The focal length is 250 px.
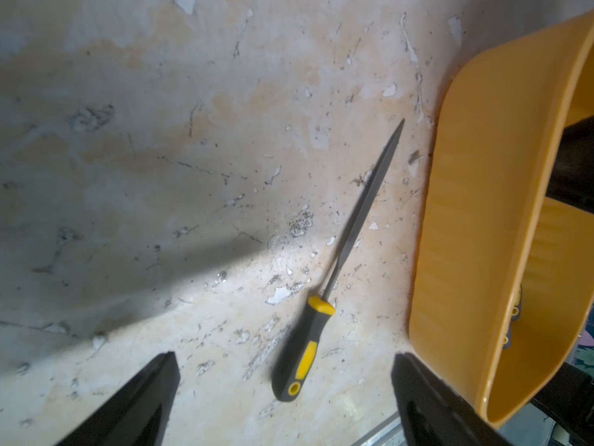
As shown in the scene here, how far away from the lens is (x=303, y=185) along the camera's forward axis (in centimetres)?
13.4

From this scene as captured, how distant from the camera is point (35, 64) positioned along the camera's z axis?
0.077 m

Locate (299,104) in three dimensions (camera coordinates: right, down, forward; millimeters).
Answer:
(1, -54, 122)

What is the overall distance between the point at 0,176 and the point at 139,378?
0.253 feet

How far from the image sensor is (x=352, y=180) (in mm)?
149

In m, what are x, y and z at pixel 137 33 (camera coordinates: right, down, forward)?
(-0.056, -0.063, 0.087)

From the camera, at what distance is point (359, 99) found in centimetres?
13.8

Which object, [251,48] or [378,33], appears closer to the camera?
[251,48]

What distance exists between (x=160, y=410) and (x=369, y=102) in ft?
0.509

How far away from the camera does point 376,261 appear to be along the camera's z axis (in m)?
0.177

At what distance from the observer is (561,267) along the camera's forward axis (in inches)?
8.89

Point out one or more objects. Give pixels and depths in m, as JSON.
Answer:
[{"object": "file", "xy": [365, 201], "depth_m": 0.153}]

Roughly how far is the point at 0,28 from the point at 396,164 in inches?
7.07

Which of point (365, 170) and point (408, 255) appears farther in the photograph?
point (408, 255)

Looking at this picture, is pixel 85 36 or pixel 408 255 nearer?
pixel 85 36

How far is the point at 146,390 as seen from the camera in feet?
0.217

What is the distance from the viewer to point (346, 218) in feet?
0.506

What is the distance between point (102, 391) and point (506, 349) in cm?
30.3
